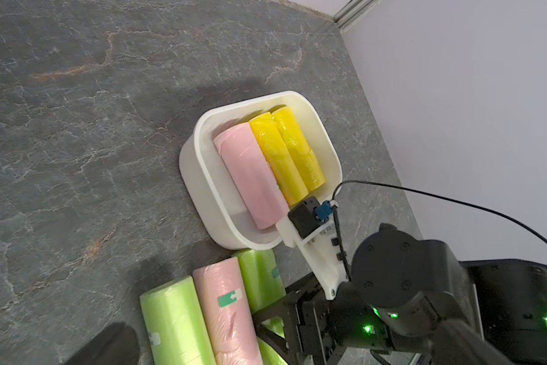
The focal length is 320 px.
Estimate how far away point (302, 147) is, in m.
0.454
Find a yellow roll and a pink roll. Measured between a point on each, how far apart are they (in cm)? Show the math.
Yellow roll: pixel (299, 149), depth ~ 44.9 cm
Pink roll: pixel (217, 279), depth ~ 32.7 cm
Gap in the image plane ~ 15.8 cm
Depth gap = 44.9 - 32.7 = 12.2 cm
Total distance = sqrt(gap in the image plane**2 + depth gap**2) = sqrt(15.8**2 + 12.2**2) = 20.0 cm
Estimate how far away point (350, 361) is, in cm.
47.1
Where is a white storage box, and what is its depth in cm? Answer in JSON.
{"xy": [224, 212], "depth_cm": 34.8}
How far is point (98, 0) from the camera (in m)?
0.390
